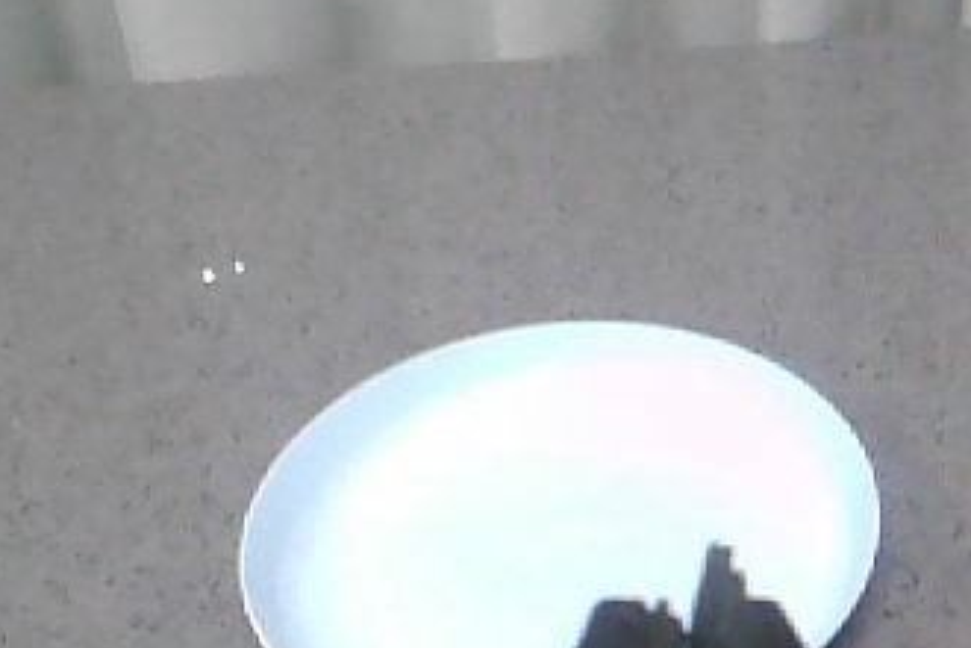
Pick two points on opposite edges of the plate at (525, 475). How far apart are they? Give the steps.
True span: about 18.2 cm
Edge pixels: (257, 632), (844, 420)
Apparent span = sqrt((844 - 257)^2 + (632 - 420)^2) = 624 px
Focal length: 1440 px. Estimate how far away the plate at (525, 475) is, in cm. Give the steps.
Distance = focal length * true span / apparent span = 1440 * 18.2 / 624 = 42.0 cm
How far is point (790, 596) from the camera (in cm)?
41.3
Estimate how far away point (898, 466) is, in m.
0.46
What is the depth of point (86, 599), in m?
0.42
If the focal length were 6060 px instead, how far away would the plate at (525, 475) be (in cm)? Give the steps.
Distance = focal length * true span / apparent span = 6060 * 18.2 / 624 = 176.8 cm
